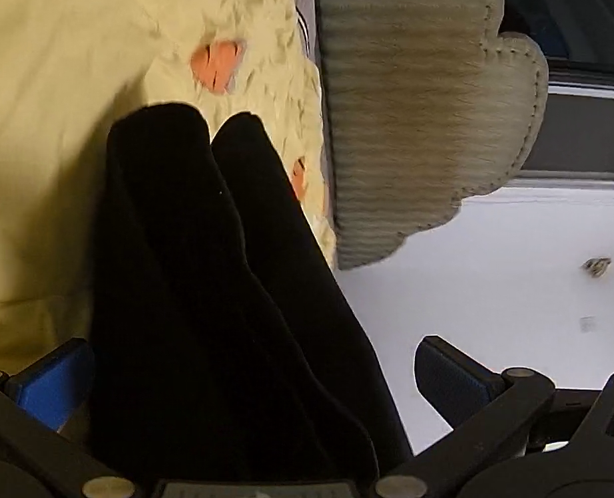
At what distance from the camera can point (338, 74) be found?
1.540 meters

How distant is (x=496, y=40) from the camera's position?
1371 millimetres

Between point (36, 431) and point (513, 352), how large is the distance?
2.649 m

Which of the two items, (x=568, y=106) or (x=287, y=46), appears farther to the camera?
(x=568, y=106)

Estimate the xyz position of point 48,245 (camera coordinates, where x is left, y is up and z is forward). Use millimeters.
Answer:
(81, 1, 142)

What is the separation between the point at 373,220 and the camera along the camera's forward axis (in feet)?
7.467

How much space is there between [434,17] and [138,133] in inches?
54.79

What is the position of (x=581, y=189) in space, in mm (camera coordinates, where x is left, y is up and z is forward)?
(-1253, 251, 2018)

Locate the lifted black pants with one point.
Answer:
[207, 299]

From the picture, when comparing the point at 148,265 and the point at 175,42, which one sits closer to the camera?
the point at 148,265

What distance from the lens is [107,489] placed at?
0.060 metres

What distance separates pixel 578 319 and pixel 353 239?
4.483 ft

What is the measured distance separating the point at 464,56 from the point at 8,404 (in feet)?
5.241

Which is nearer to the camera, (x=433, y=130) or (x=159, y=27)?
(x=159, y=27)

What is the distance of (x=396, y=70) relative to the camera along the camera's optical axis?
1505mm

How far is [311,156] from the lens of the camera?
84.1cm

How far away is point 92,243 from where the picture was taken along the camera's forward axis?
0.168 meters

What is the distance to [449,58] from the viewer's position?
4.754ft
